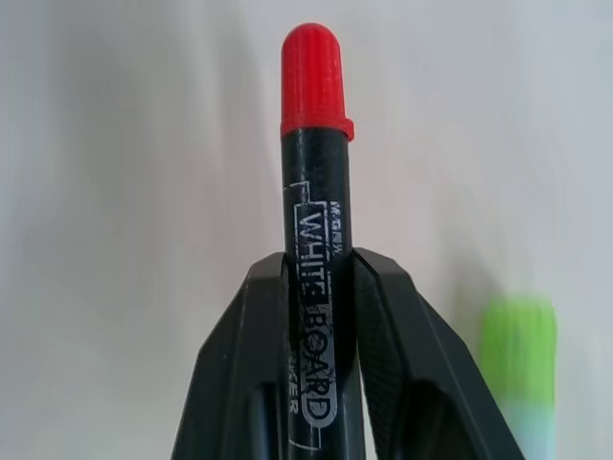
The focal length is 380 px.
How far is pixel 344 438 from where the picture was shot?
0.085 m

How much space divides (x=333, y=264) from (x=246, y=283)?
0.022 metres

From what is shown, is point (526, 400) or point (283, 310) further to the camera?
point (526, 400)

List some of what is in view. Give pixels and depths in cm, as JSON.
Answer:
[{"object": "light green marker", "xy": [517, 364], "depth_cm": 17.1}, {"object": "red-capped black marker", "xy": [316, 193], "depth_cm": 8.9}]

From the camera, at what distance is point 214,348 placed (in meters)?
0.064

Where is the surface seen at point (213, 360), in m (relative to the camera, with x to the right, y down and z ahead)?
(-0.015, 0.022, 0.062)

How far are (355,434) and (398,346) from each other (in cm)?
3.9

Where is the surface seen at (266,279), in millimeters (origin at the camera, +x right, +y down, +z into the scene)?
(-7, 10, 76)

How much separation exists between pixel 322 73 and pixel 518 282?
15.3 cm

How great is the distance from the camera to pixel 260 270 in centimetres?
8.1

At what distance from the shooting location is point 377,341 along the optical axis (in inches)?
2.73

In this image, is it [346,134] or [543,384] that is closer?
[346,134]

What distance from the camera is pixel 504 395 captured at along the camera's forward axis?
0.167 meters

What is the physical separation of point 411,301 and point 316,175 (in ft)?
0.121

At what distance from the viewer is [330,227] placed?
0.088 meters

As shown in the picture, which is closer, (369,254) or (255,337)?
(255,337)

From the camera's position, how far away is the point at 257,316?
0.066 m

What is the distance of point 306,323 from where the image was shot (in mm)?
86
